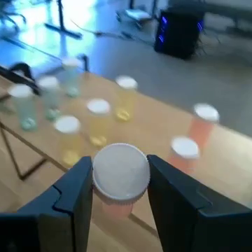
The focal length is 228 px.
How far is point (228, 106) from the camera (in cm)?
207.2
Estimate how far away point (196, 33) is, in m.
2.566
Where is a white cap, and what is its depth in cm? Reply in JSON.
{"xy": [119, 172], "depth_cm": 9.6}
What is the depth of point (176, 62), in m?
2.713
